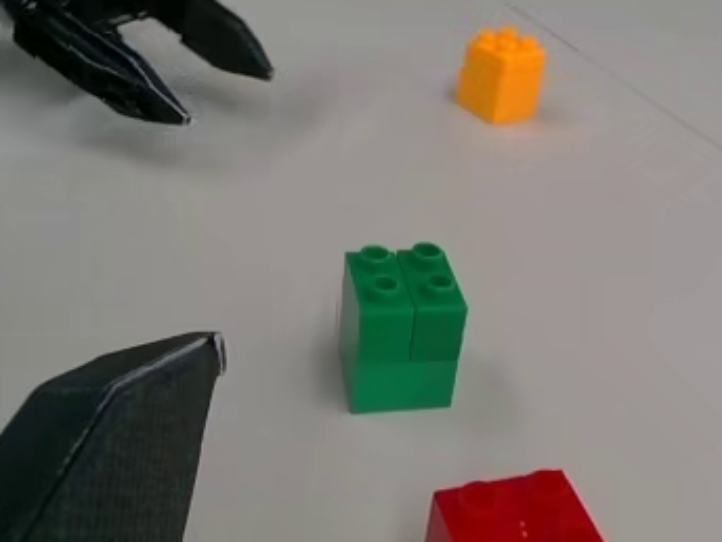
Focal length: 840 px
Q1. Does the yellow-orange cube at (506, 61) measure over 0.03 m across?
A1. yep

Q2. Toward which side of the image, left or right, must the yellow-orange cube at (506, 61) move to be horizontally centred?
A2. left

